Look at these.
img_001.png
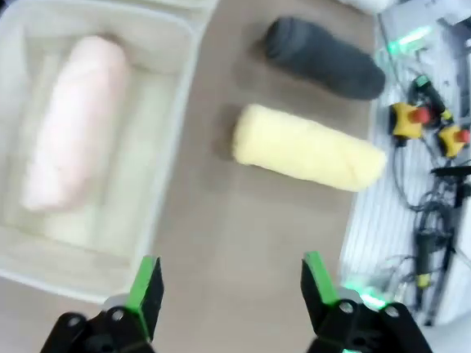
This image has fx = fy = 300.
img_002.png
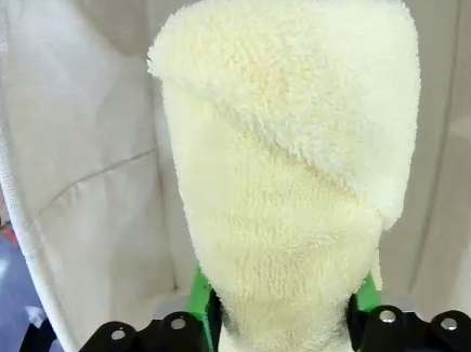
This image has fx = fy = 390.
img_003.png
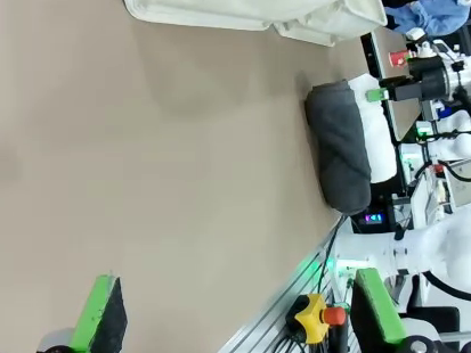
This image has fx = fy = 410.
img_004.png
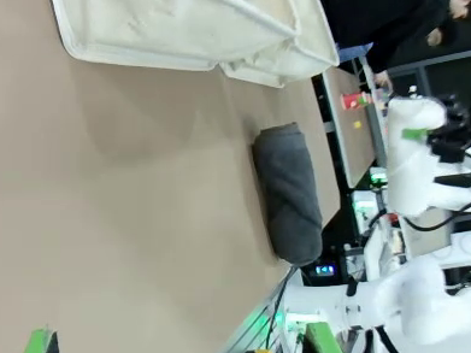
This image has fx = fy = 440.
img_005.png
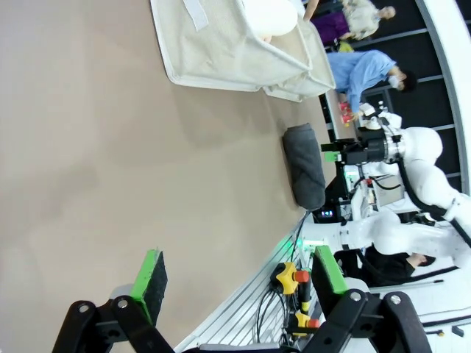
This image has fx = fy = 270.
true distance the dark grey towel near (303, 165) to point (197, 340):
45.6 centimetres.
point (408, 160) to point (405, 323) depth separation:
50.2 centimetres.
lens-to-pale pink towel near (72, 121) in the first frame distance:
28.7 centimetres.
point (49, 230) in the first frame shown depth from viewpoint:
33.5 centimetres.
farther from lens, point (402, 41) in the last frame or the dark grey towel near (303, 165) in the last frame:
Point (402, 41) in the last frame.
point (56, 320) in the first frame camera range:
33.1 centimetres.
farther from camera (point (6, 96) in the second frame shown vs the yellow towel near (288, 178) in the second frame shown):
Point (6, 96) in the second frame shown.
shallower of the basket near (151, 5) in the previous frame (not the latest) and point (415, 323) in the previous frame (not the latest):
The basket near (151, 5) in the previous frame (not the latest).
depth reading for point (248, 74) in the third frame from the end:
50.4 centimetres.
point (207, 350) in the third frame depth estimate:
36.3 centimetres.
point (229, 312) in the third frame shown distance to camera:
39.9 centimetres.
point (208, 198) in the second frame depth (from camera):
10.1 centimetres.
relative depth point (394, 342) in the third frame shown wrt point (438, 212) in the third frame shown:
-242.7 centimetres.
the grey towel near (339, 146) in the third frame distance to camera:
60.8 centimetres.
